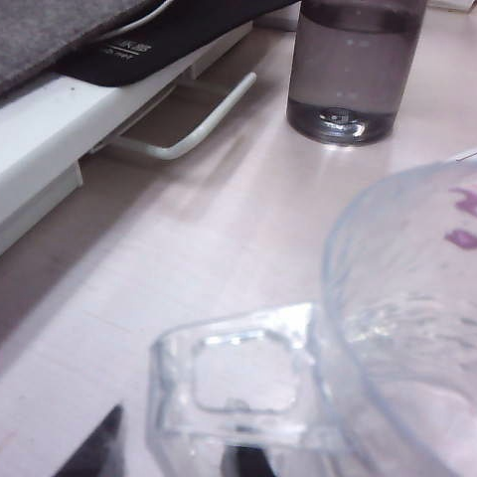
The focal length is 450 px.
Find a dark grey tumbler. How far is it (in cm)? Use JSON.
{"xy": [354, 50], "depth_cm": 25.2}
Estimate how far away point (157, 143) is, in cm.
28.0
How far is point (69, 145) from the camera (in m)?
0.186
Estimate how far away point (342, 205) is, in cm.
24.1
